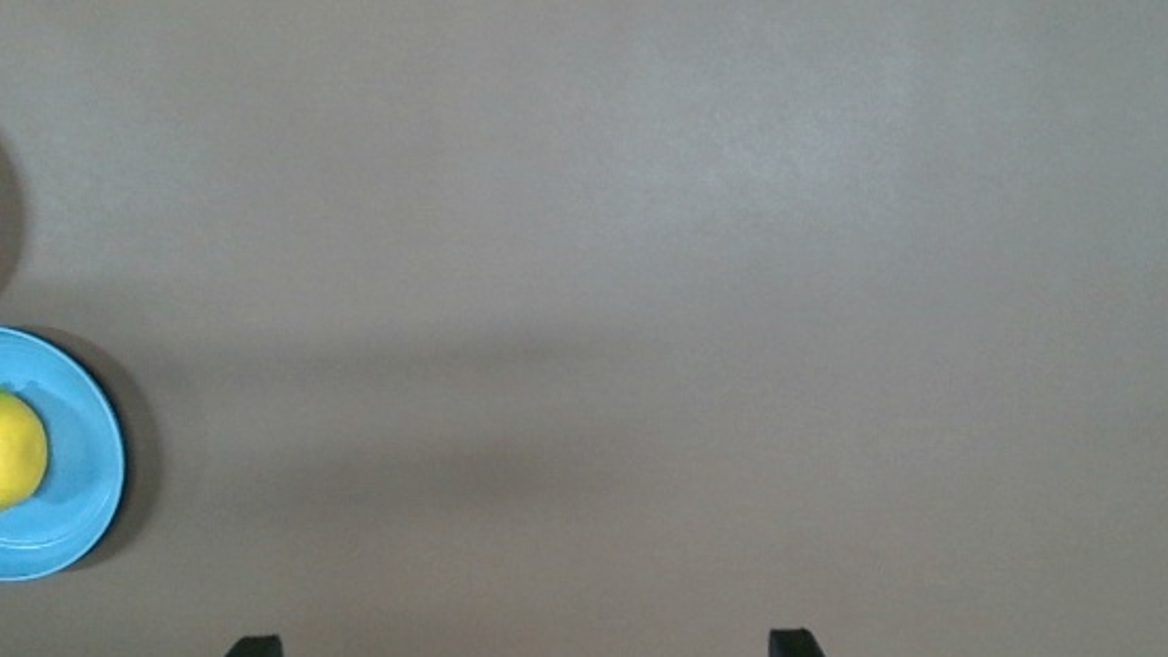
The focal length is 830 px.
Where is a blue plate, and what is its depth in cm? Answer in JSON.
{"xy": [32, 541], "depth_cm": 63.0}
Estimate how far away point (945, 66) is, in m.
0.574
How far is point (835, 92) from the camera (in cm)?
57.9
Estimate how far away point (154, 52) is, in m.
0.593
